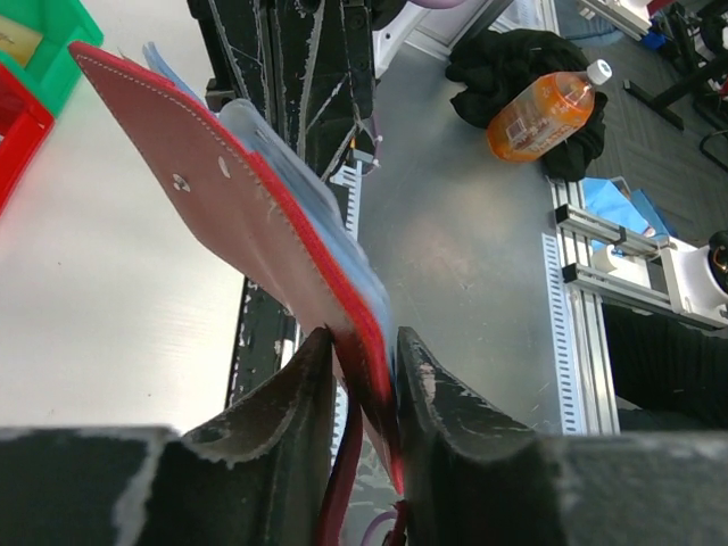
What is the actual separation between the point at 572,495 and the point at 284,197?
0.099 metres

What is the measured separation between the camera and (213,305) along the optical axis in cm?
51.1

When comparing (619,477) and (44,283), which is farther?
(44,283)

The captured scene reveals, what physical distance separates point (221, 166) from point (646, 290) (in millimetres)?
918

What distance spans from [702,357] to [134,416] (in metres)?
1.030

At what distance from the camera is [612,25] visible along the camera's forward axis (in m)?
1.318

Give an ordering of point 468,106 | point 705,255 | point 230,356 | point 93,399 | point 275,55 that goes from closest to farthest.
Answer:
point 275,55 < point 93,399 < point 230,356 < point 468,106 < point 705,255

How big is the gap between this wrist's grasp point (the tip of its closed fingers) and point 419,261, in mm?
521

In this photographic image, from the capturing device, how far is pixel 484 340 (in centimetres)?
67.0

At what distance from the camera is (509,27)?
97.7 centimetres

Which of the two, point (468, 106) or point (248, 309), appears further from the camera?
point (468, 106)

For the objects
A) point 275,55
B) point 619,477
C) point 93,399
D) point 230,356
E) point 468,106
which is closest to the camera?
point 619,477

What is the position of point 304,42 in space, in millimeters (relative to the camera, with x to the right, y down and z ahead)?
(-21, -82, 174)

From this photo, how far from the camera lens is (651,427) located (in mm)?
811

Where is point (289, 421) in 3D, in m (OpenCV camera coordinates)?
(-0.012, 0.024, 0.079)

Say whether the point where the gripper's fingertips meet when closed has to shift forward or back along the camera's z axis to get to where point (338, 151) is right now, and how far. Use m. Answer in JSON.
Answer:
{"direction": "forward", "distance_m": 0.063}

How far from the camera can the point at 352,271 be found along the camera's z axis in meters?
0.122

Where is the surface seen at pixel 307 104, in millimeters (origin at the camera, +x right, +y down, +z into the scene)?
(-21, -63, 183)

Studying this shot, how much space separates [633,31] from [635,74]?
241.7 cm

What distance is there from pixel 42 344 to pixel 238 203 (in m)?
0.392

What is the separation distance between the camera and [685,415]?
92.6cm

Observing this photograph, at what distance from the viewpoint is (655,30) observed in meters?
3.603

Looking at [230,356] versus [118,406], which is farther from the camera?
[230,356]

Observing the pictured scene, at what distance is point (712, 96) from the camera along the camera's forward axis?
12.160ft

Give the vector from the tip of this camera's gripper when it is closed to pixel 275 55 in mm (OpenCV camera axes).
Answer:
(-31, -96, 25)

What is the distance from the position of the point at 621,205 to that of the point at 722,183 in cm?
188.2

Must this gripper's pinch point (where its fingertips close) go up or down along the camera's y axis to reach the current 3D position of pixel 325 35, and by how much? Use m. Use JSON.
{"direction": "up", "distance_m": 0.112}
